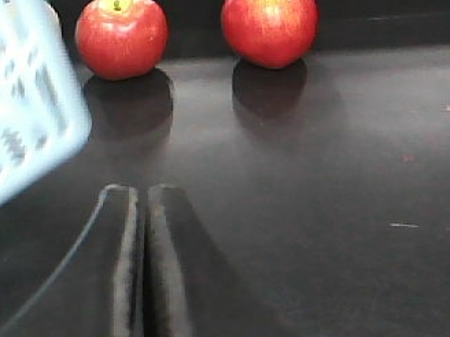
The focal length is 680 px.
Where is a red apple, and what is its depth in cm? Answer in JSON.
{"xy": [121, 34], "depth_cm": 68.3}
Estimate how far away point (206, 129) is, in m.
0.625
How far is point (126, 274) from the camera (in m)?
0.088
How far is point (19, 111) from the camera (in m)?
0.435
